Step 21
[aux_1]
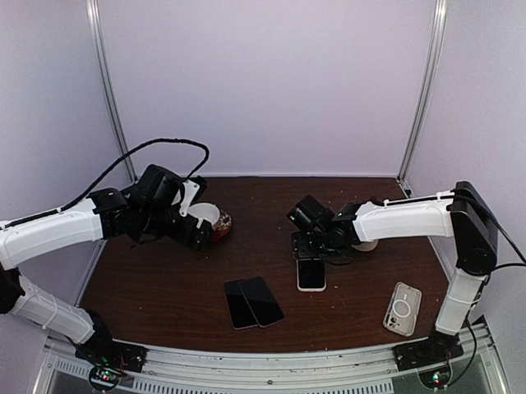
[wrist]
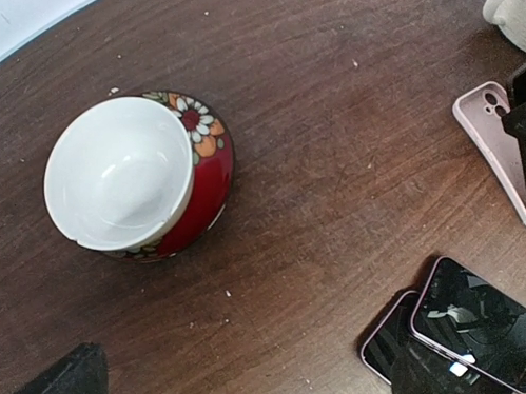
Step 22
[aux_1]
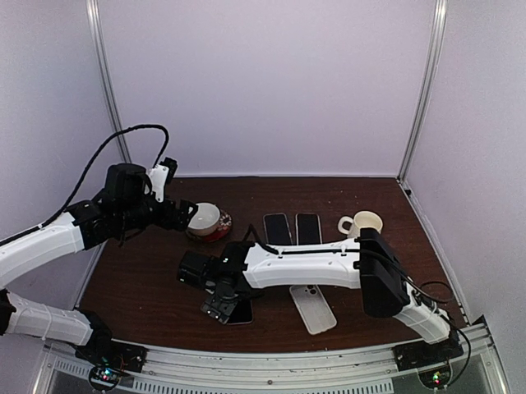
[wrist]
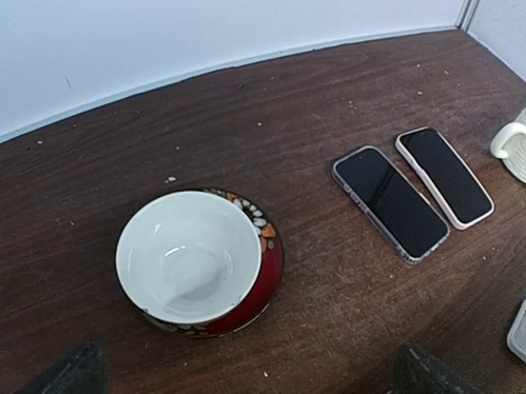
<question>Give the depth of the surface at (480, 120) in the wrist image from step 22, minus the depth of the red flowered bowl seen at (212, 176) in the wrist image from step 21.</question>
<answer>0.220 metres</answer>
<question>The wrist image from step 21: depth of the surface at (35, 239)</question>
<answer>0.291 metres</answer>
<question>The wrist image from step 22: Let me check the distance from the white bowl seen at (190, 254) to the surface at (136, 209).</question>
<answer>0.101 metres</answer>
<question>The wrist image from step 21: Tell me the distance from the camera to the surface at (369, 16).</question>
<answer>0.357 metres</answer>
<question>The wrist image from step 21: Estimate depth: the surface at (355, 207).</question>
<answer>0.290 metres</answer>
